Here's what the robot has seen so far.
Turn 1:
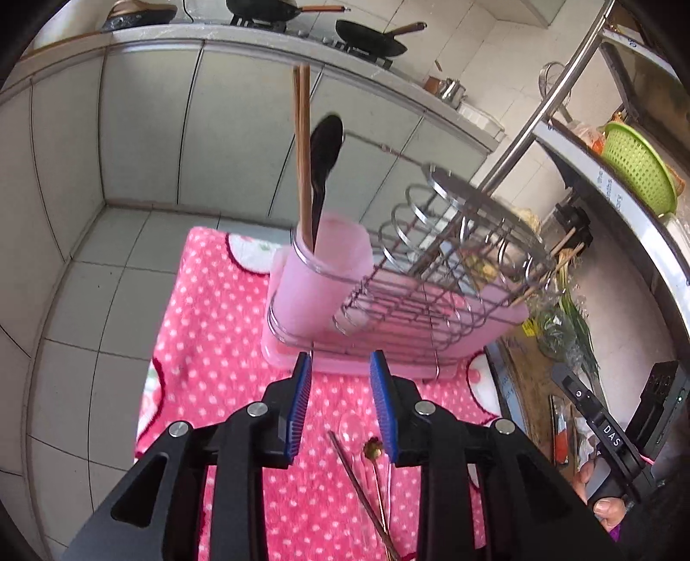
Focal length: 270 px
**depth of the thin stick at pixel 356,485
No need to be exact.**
approximately 233 millimeters

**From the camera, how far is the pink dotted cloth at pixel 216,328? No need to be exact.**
approximately 275 millimeters

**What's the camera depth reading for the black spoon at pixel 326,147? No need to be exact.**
approximately 159 millimeters

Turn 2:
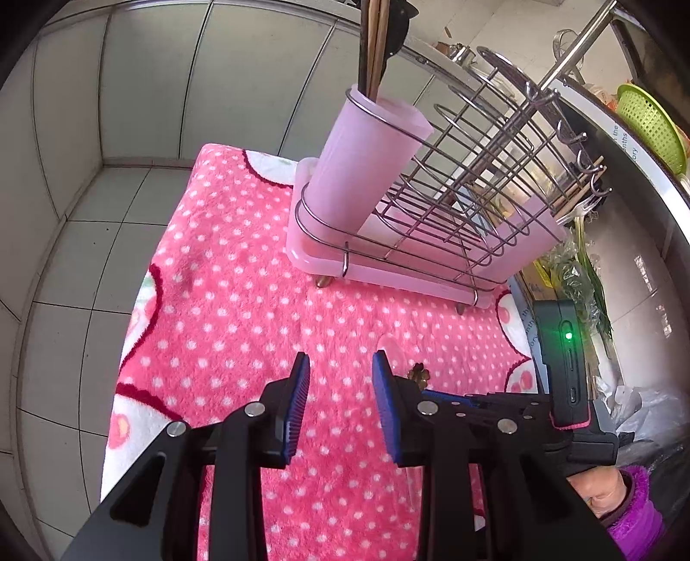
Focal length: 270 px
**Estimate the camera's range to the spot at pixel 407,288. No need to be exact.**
approximately 263 millimeters

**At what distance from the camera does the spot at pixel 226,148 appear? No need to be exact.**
approximately 278 millimeters

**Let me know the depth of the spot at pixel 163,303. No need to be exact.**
approximately 171 millimeters

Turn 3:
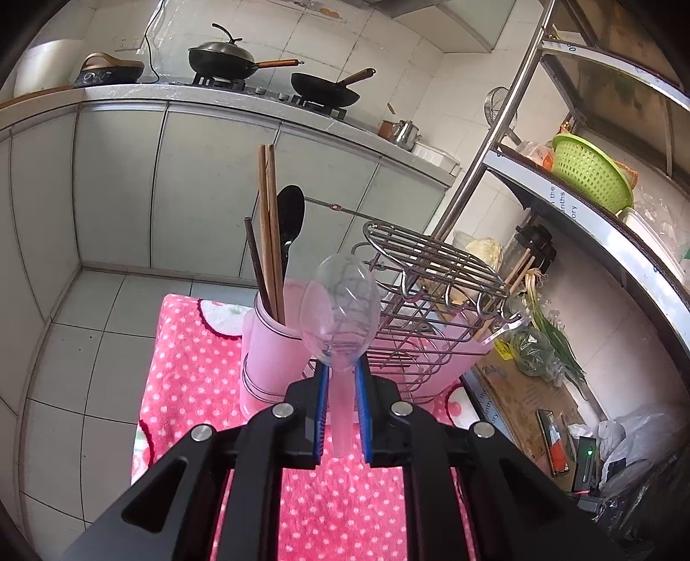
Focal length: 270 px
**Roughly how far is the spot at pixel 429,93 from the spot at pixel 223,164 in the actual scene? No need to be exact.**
approximately 1267 millimeters

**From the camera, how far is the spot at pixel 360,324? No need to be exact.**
approximately 117 millimeters

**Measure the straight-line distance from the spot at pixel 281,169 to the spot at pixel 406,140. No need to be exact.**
approximately 677 millimeters

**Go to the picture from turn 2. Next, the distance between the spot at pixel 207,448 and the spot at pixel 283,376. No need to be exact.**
approximately 129 millimeters

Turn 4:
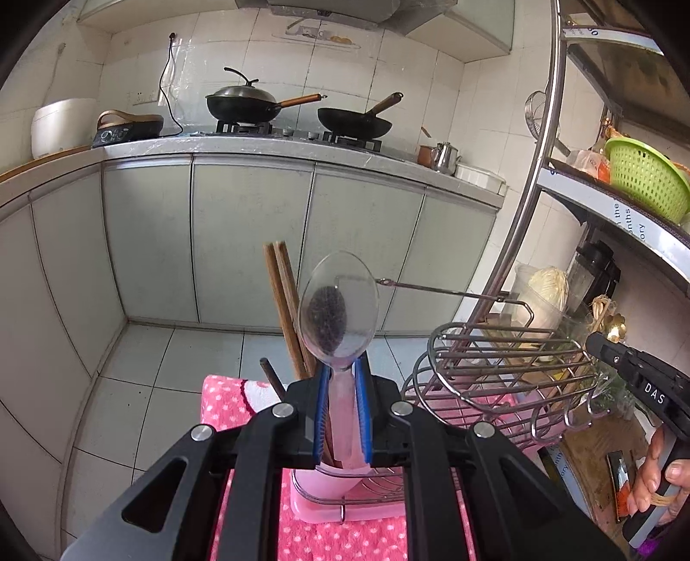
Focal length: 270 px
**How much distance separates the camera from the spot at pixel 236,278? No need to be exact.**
approximately 923 millimeters

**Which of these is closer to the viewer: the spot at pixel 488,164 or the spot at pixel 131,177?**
the spot at pixel 131,177

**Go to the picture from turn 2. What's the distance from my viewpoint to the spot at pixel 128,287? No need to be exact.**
approximately 576 millimeters

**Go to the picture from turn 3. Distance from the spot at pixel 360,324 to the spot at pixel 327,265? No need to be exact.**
approximately 34 millimeters

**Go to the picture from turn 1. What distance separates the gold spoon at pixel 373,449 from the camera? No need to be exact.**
approximately 264 millimeters

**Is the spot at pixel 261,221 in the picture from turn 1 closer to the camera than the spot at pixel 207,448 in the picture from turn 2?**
no

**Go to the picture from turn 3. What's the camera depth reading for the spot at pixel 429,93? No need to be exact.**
approximately 1197 millimeters

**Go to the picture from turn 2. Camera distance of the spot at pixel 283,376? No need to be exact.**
approximately 191 millimeters

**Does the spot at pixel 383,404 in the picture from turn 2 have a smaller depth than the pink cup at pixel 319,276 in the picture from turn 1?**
yes

